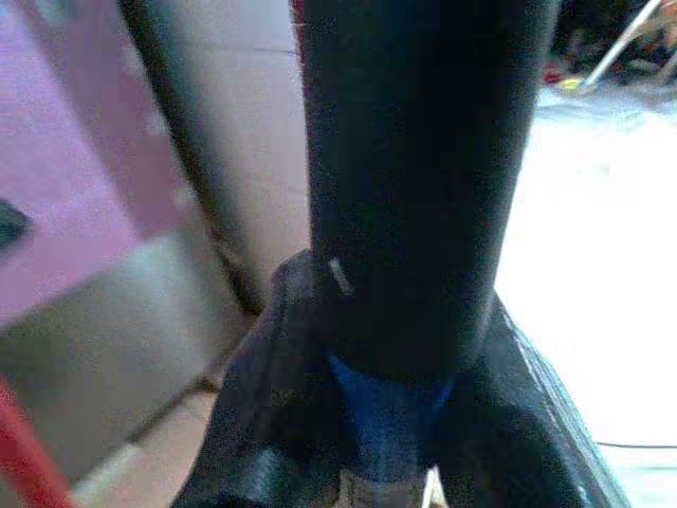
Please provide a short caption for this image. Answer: Dark cylinder in a cluttered room
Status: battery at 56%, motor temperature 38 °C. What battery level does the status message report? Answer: 56%
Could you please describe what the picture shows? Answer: A thick black cylinder with a blue part at its lower end fills the centre of a blurry indoor view, with dark material around its base, a purple and grey surface on the left and a very bright white area on the right.
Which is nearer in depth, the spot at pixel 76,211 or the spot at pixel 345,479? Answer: The spot at pixel 345,479 is closest.
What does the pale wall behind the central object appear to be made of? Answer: Possibly tiles
